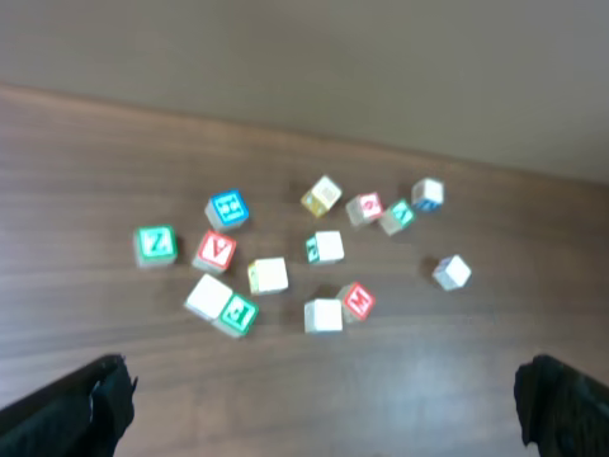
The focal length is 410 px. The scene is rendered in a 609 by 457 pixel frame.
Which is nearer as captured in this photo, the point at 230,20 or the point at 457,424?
the point at 230,20

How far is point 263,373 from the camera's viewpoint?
411mm

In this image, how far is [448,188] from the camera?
59.4 centimetres

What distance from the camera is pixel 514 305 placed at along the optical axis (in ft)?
1.875

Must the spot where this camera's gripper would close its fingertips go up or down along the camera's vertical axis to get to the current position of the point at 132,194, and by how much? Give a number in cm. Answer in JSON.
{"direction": "up", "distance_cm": 6.7}

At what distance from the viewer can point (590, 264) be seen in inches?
26.49

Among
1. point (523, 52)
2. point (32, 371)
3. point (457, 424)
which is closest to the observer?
point (32, 371)

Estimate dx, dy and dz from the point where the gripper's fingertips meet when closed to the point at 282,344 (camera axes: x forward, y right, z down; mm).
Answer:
(333, -27, 86)

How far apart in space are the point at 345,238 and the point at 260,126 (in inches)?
6.67

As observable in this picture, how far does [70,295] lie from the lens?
372 mm

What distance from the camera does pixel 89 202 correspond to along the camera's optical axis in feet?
1.318

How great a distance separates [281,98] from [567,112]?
376 mm

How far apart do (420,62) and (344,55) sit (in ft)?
0.269

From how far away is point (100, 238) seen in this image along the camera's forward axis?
396 millimetres

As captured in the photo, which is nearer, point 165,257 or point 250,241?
point 165,257

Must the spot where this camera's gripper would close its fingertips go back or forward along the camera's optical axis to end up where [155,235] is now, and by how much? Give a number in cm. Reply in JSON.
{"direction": "forward", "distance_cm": 29.1}

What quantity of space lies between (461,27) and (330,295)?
0.301 m

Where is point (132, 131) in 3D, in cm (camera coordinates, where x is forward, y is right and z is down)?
(44.0, -17.8, -10.1)

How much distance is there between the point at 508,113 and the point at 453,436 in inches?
15.82

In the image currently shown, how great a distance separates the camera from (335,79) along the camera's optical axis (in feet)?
1.405

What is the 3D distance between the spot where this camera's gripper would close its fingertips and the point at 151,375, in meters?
0.328

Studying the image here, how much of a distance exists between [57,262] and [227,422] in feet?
0.689

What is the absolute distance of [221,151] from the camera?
47.2 cm

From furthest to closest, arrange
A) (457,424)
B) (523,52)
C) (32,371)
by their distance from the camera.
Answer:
(457,424)
(523,52)
(32,371)

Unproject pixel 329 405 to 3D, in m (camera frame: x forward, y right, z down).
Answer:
(0.426, 0.026, 0.184)

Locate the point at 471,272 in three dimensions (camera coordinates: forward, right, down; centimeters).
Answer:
(55.9, 23.3, 6.1)

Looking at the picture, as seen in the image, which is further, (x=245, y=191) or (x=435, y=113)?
(x=435, y=113)
